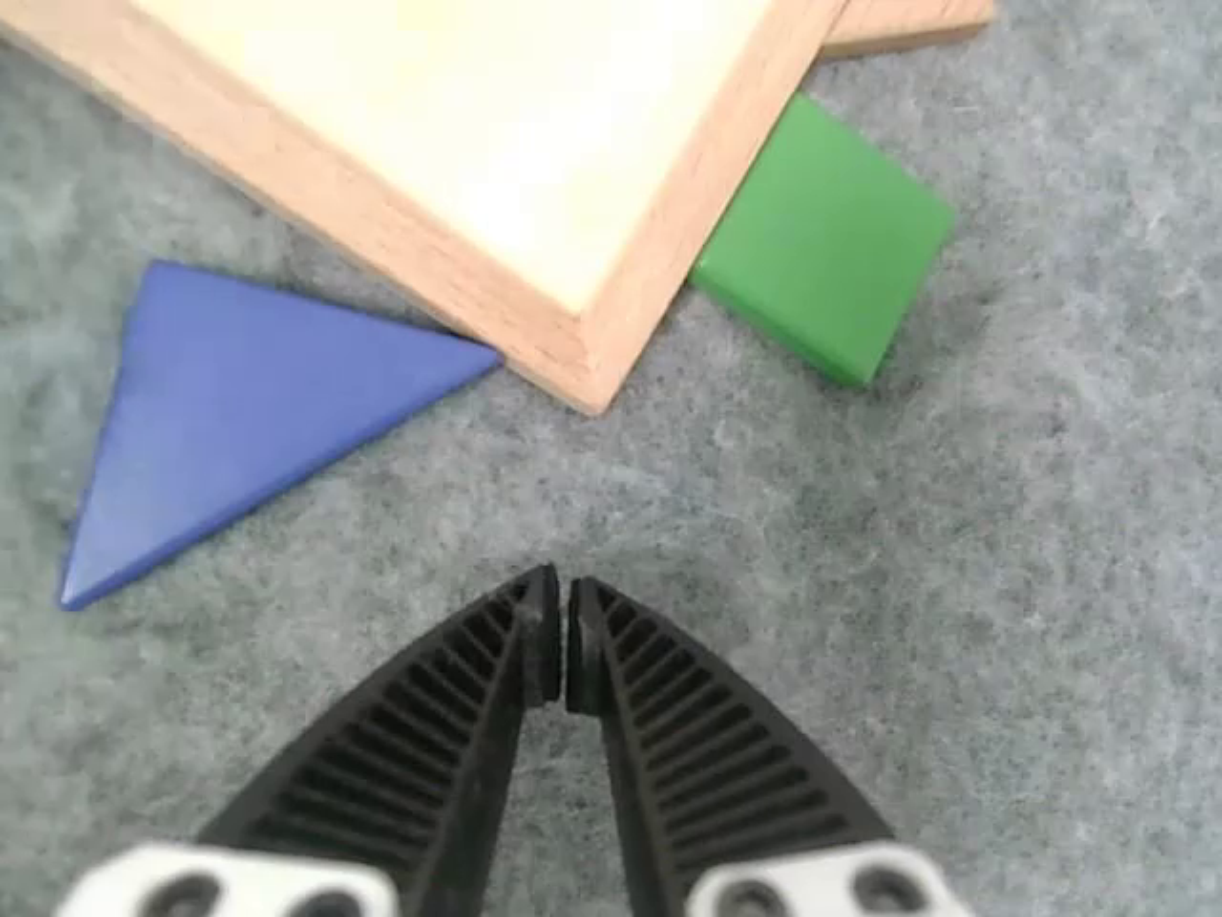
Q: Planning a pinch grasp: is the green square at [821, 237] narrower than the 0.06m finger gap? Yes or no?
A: yes
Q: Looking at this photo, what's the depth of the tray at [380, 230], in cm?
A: Its depth is about 12.5cm.
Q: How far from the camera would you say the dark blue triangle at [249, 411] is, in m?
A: About 0.114m.
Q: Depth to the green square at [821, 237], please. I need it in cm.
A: Somewhere near 13.8cm.
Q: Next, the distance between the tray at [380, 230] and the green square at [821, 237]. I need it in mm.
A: Looks like 68mm.
